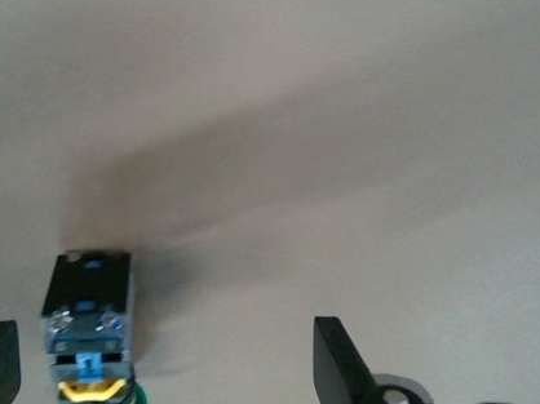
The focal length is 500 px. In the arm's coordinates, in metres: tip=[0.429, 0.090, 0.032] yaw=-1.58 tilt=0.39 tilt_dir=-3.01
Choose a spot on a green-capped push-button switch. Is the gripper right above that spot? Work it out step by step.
Green-capped push-button switch: at (88, 310)
Spot straight below the gripper: (167, 248)
Error right in the picture ≈ -0.027 m
Error up in the picture ≈ 0.000 m
Picture right, in the arm's axes = (cos(yaw), sin(yaw)) = (cos(-1.58), sin(-1.58)) = (-0.009, -1.000)
Picture up, in the arm's axes = (-sin(yaw), cos(yaw)) = (1.000, -0.009)
Move = error right * picture right + error up * picture up = -0.027 * (-0.009, -1.000) + 0.000 * (1.000, -0.009) = (0.000, 0.027) m
New position = tip + move = (0.429, 0.090) + (0.000, 0.027) = (0.429, 0.117) m
Length of the move = sqrt(0.000^2 + 0.027^2) = 0.027 m
Lined up (within 0.02 m)? 0.027 >= 0.02, so no
